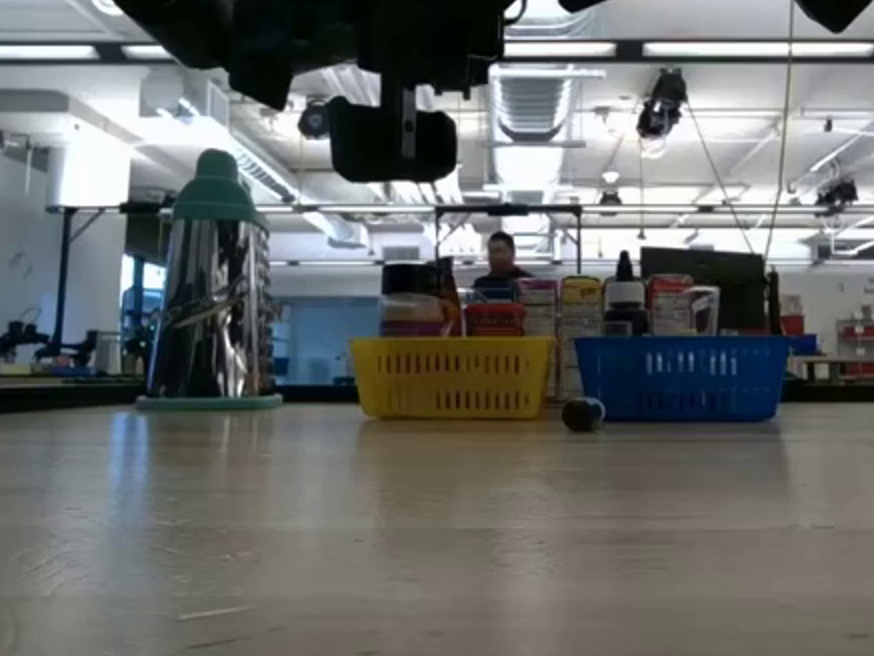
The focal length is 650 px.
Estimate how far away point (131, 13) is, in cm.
35.5
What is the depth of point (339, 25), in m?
0.316
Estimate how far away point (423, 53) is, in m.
0.308
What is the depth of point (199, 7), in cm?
36.3
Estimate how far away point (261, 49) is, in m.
0.373
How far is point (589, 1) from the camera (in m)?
0.296
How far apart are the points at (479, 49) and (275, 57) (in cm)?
11.7
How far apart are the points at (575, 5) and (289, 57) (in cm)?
17.0
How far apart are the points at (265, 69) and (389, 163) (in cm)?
14.3
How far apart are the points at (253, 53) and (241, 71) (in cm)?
1.3
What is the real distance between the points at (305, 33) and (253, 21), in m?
0.046
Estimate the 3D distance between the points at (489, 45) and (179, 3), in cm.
17.2
